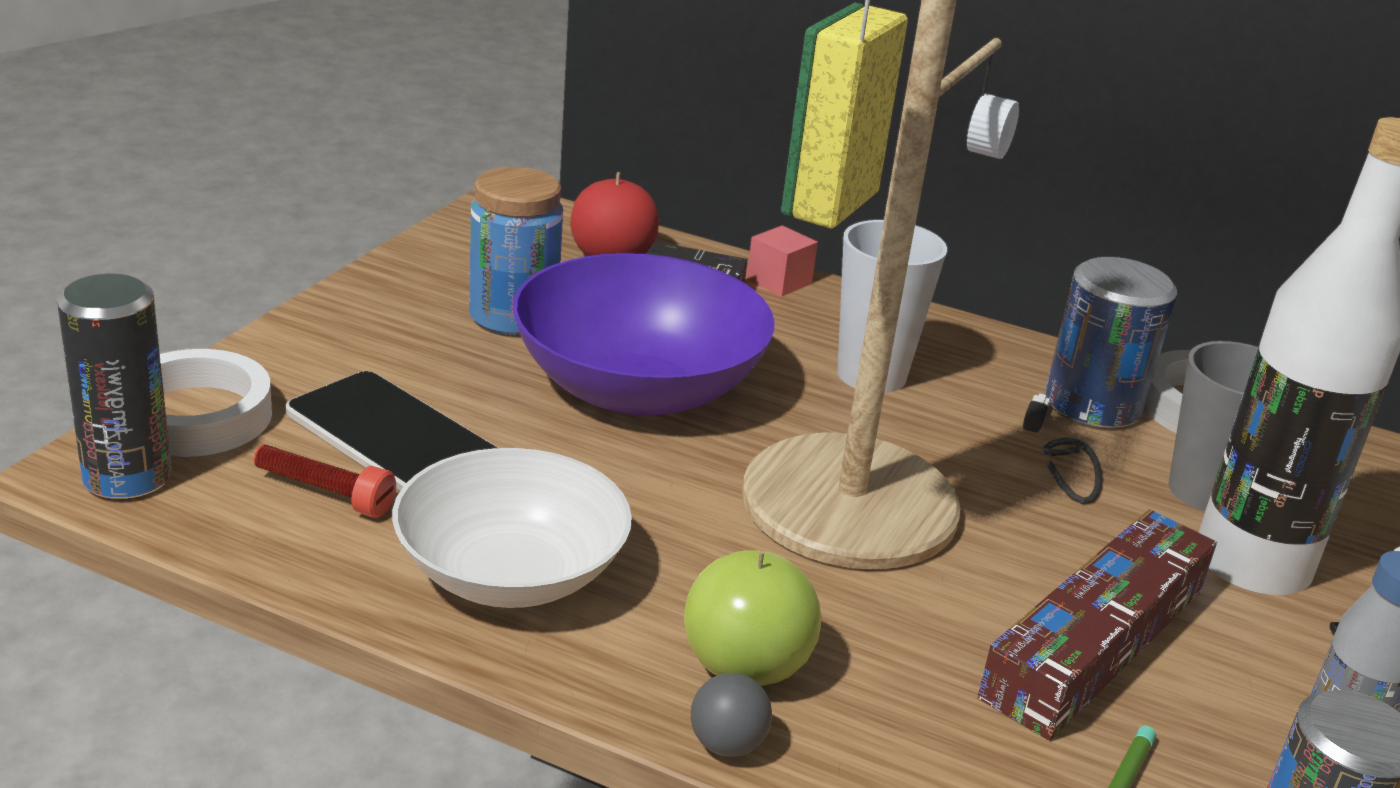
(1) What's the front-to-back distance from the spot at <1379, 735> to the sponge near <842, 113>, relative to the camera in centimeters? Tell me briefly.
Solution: Just about 10.0 centimeters.
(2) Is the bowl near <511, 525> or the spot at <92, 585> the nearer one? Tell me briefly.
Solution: The bowl near <511, 525>.
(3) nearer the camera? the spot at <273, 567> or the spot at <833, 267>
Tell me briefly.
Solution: The spot at <273, 567>, it seems.
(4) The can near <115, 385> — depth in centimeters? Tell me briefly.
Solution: Its depth is about 88.2 centimeters.
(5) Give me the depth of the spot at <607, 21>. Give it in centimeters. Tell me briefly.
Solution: About 146.3 centimeters.
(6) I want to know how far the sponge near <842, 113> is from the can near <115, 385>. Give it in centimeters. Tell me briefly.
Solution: Roughly 45.7 centimeters.
